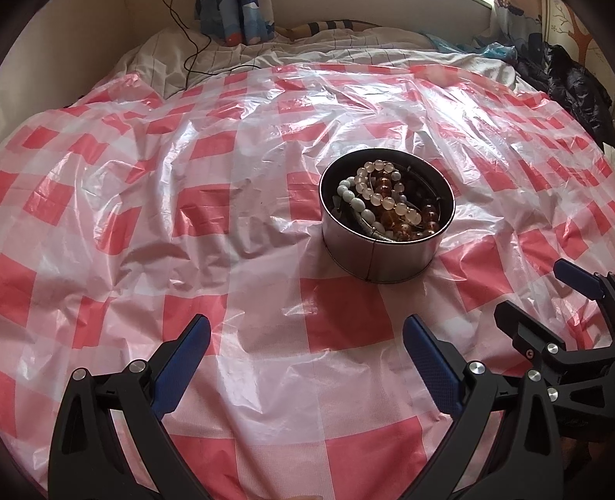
- sensor-to-spot at pixel <395, 291> distance: 159 millimetres
- Distance (the spot at pixel <436, 263>, the spot at pixel <280, 443>): 161 millimetres
- greater camera distance (the spot at pixel <399, 188>, the spot at pixel <280, 443>): the spot at pixel <399, 188>
- the spot at pixel <317, 422> → the spot at pixel <357, 179> length: 159 millimetres
- closer to viewer the spot at pixel <357, 179> vs the spot at pixel <317, 422>: the spot at pixel <317, 422>
- the spot at pixel <436, 263> camera depth: 164 millimetres
